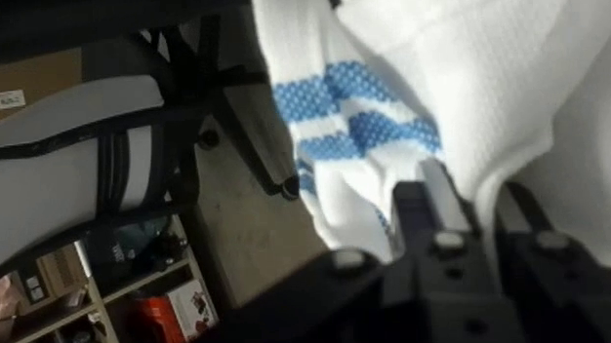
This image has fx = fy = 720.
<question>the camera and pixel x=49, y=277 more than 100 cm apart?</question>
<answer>yes</answer>
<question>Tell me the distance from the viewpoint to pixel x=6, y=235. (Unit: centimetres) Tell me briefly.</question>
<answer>Estimated at 157 cm.</answer>
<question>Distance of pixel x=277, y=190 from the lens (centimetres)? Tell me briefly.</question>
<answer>The depth is 204 cm.</answer>
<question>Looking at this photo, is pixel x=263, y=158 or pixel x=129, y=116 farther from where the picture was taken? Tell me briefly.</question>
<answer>Pixel x=263, y=158, by depth.</answer>
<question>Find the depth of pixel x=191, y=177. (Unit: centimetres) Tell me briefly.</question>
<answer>Around 187 cm.</answer>
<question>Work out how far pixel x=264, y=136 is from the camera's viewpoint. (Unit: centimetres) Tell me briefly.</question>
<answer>211 cm, roughly.</answer>
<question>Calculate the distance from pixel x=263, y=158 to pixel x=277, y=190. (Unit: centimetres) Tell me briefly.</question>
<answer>They're about 15 cm apart.</answer>
